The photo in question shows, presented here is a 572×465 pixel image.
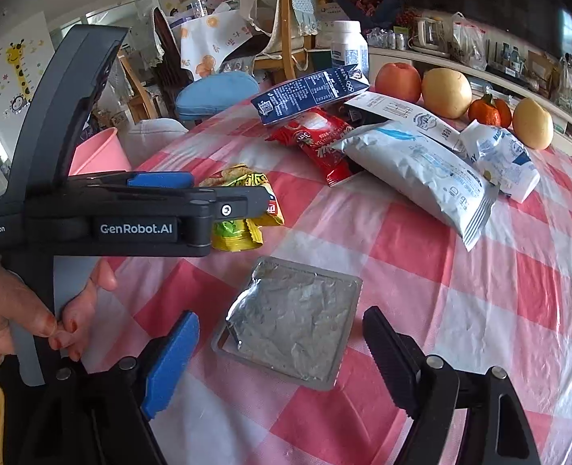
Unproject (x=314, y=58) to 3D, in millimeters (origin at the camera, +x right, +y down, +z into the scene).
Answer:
(187, -1124, 1311)

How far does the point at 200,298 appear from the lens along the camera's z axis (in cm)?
14.3

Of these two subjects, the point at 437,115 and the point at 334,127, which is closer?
the point at 334,127

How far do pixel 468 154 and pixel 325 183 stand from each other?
15.3 centimetres

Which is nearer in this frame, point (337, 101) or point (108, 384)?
point (108, 384)

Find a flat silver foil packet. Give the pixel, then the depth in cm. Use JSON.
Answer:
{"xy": [292, 326], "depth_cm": 11.3}

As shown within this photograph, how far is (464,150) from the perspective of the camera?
0.193m

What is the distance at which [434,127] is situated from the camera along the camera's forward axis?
0.691ft

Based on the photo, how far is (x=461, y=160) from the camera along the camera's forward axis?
0.180 m

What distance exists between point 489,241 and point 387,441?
0.150 meters

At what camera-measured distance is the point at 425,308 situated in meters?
0.118

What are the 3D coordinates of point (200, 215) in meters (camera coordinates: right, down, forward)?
(-0.029, -0.006, 0.082)

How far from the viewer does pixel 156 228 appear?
0.258 feet

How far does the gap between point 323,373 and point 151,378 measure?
2.81 inches

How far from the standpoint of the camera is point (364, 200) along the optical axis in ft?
0.600

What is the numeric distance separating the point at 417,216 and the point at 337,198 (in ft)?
0.209

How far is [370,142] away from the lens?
18.3 cm

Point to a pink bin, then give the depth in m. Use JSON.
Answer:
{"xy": [94, 154], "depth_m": 0.246}

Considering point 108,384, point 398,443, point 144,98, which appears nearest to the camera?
point 108,384
